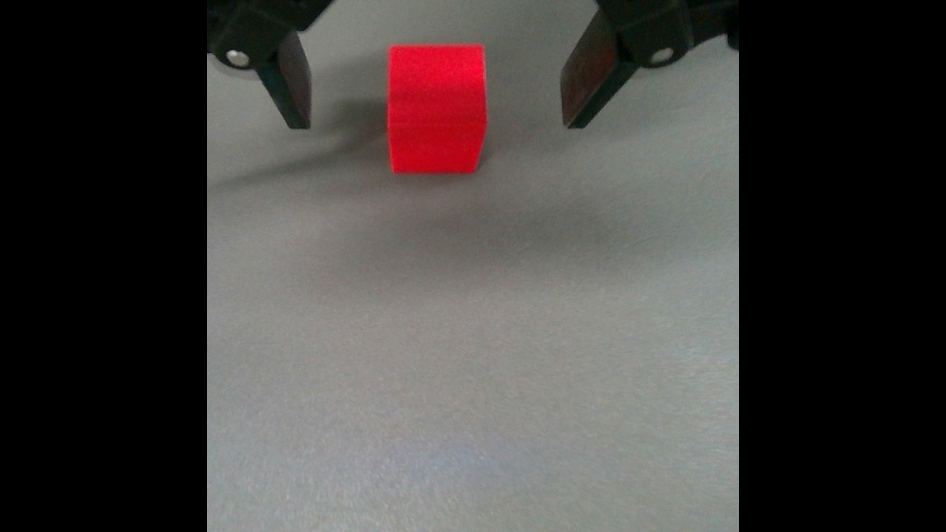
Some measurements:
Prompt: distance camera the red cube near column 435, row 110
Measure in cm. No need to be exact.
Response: Roughly 14 cm.

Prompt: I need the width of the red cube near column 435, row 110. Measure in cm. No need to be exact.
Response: Roughly 3 cm.

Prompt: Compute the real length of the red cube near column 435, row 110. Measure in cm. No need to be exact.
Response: Roughly 5 cm.

